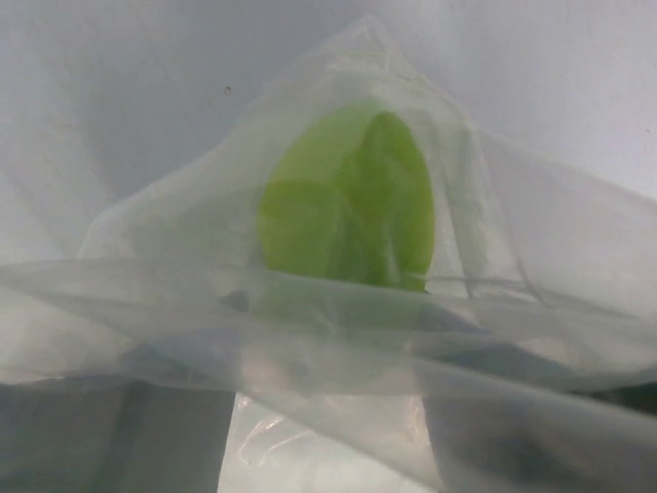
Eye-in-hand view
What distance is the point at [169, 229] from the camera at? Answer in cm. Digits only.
13.6
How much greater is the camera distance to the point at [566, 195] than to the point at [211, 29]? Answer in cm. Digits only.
3.8
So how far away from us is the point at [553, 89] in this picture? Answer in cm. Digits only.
14.1
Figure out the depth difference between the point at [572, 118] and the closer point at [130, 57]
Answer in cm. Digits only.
2.8
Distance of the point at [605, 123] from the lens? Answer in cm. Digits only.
14.9
